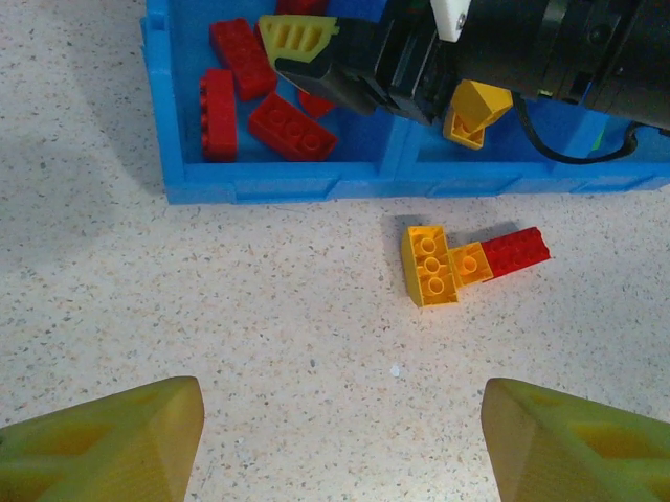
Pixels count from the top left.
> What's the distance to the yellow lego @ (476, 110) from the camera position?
That's 34.0 cm.
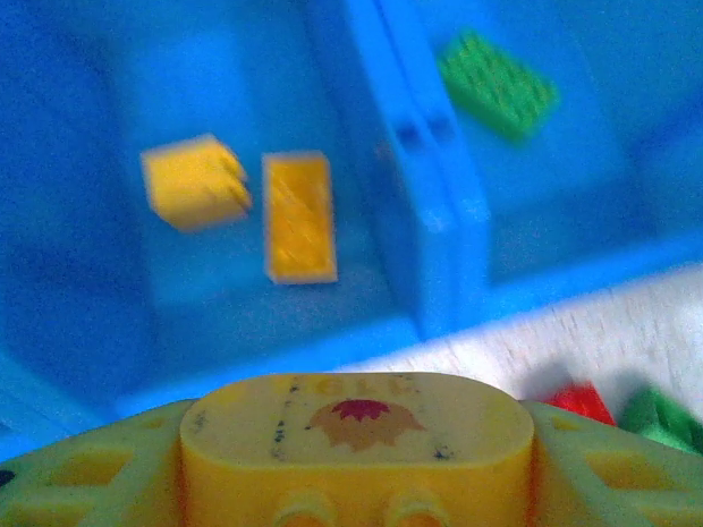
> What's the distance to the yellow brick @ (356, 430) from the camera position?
That's 6.9 cm.
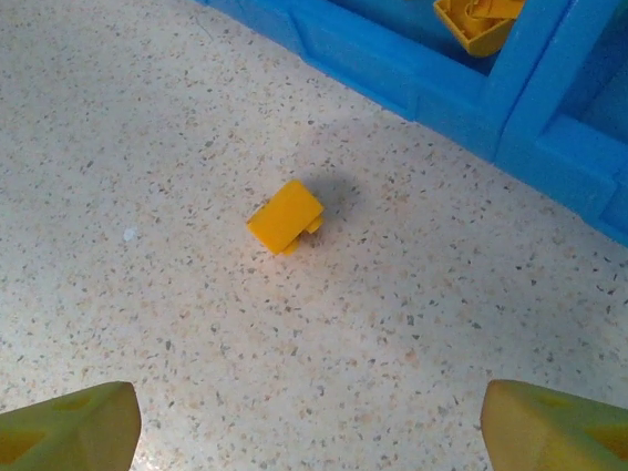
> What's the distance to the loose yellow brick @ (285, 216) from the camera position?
That's 20.0 cm.
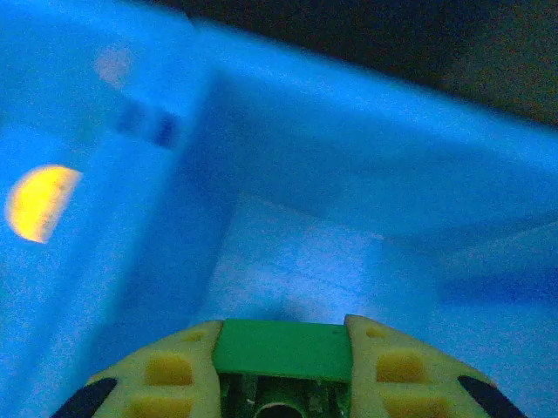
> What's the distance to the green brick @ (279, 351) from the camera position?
That's 7.4 cm.
